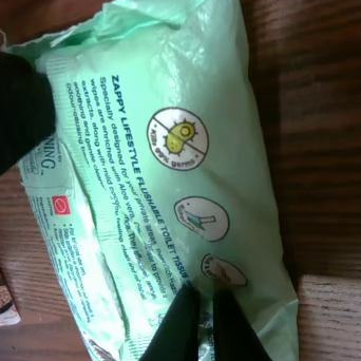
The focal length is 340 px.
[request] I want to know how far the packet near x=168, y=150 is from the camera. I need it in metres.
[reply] 0.07 m.
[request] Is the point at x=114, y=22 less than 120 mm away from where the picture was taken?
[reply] Yes.
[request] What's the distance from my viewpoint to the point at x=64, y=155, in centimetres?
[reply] 9 cm.
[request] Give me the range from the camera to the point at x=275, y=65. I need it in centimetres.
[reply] 8 cm.
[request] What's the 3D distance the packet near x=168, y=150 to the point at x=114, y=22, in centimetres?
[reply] 3 cm.
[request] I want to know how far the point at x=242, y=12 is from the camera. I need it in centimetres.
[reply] 8 cm.
